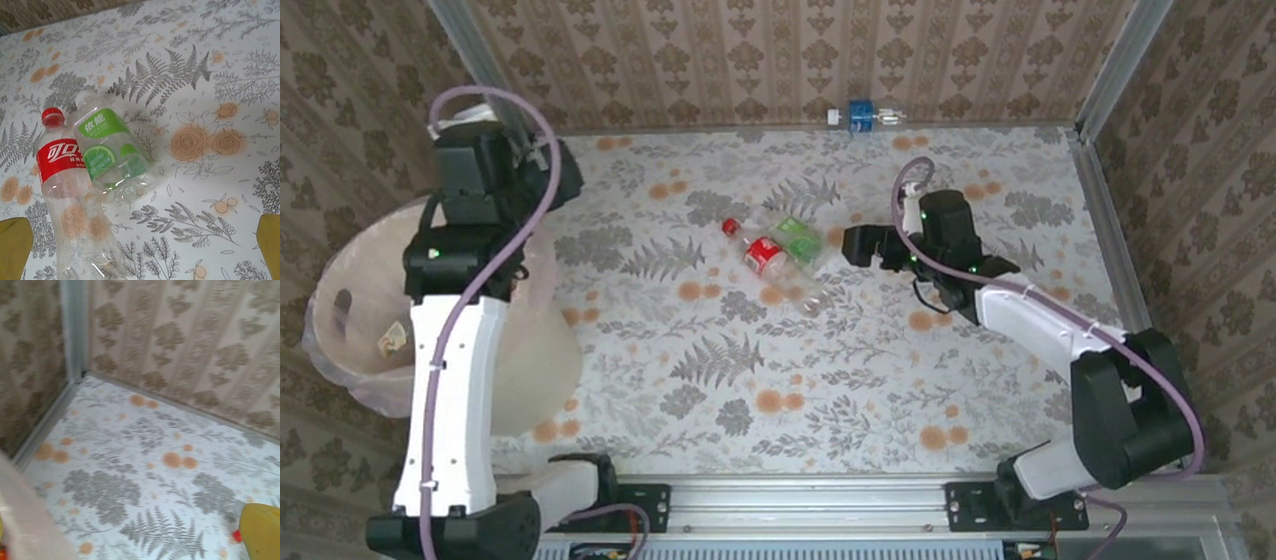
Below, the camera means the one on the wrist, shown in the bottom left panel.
Determine whether the bin seen at 9,489 is within 50 millimetres of the end-effector fingertips. Answer in JSON.
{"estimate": false}
